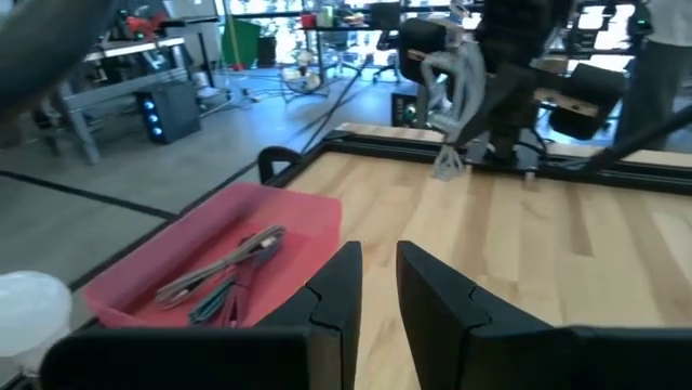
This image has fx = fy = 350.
How far away from the viewer does the spot at (495, 152) sit (cm)? A rough figure will do. Don't use digits. Sixty-four centimetres.
How far away from the viewer does the spot at (31, 179) sit (cm)? A rough figure will do. Don't use digits. Two hundred ninety centimetres.
How far away from the viewer does the spot at (291, 91) sit (cm)? A rough figure will do. Don't use digits. Four hundred fifty-four centimetres.
